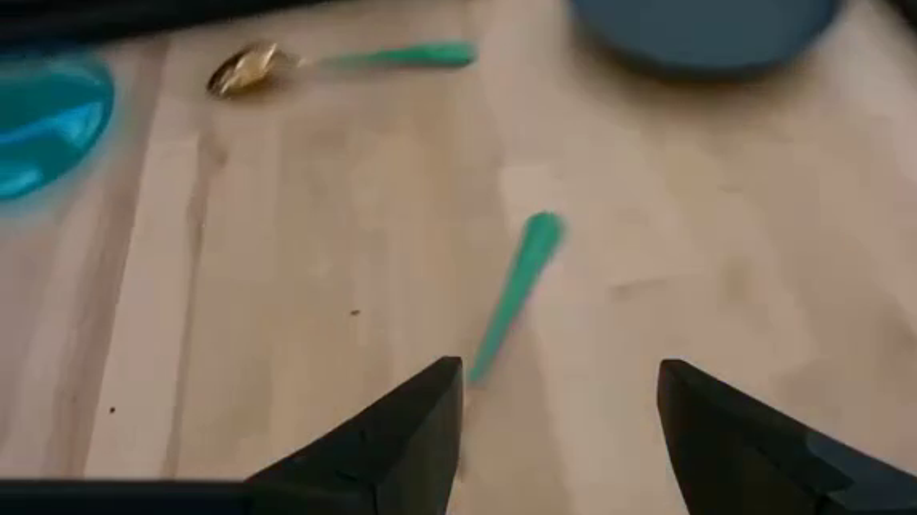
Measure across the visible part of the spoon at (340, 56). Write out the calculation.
Physical size ≈ 18.3 cm
Edges: (213, 73), (457, 41)
Size in pixels = √((457 − 213)² + (73 − 41)²) = 246 px
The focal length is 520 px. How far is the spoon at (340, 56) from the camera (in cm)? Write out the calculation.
Distance from the camera = focal length × physical size ÷ size in pixels = 520 × 18.3 ÷ 246 = 38.7 cm
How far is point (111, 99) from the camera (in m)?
0.384
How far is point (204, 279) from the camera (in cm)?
30.3
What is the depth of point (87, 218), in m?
0.333
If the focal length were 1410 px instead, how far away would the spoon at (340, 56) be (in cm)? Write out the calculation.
Distance from the camera = focal length × physical size ÷ size in pixels = 1410 × 18.3 ÷ 246 = 104.9 cm
